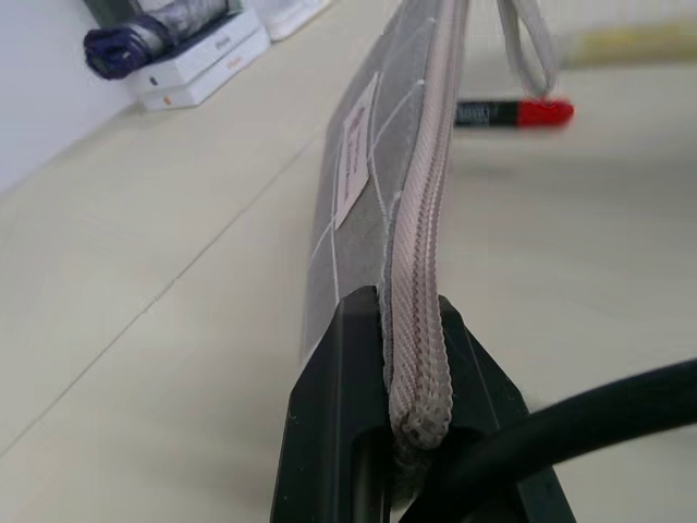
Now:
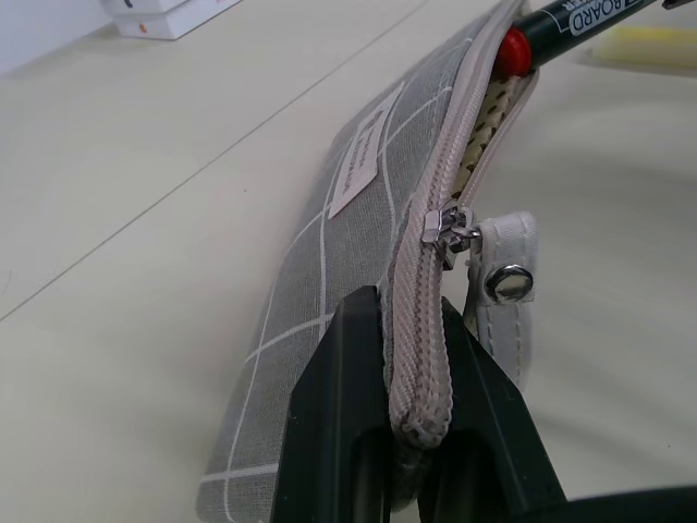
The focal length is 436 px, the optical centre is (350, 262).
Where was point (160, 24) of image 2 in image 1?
[183, 94]
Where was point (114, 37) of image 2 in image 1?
[142, 113]
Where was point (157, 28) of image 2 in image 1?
[180, 99]
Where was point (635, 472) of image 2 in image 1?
[664, 359]
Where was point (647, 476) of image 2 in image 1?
[674, 360]
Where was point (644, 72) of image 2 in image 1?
[614, 68]
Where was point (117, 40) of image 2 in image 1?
[145, 115]
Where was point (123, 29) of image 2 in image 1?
[149, 105]
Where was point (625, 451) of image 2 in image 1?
[653, 346]
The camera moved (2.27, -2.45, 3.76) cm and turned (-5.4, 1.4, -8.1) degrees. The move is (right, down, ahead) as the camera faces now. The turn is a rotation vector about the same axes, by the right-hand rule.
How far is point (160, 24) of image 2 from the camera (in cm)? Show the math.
Match in image 1: (183, 94)
Lens distortion: small
Without the rotation = (183, 94) rotated by (5.4, -1.4, 8.1) degrees = (193, 19)
Shift in x = 193 − 160 = 33 px
Pixels from centre = 193 − 350 = -157 px
Depth = (focal length × move right − pixels from centre × move ahead) ÷ shift = (436 × 2.27 − (-157) × 3.76) ÷ 33 = (989.72 − (-590.32)) ÷ 33 = 1580.04 ÷ 33 = 47.9 cm
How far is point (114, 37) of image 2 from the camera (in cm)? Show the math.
Match in image 1: (142, 113)
Lens distortion: small
Without the rotation = (142, 113) rotated by (5.4, -1.4, 8.1) degrees = (147, 33)
Shift in x = 147 − 114 = 33 px
Pixels from centre = 147 − 350 = -203 px
Depth = (focal length × move right − pixels from centre × move ahead) ÷ shift = (436 × 2.27 − (-203) × 3.76) ÷ 33 = (989.72 − (-763.28)) ÷ 33 = 1753 ÷ 33 = 53.1 cm
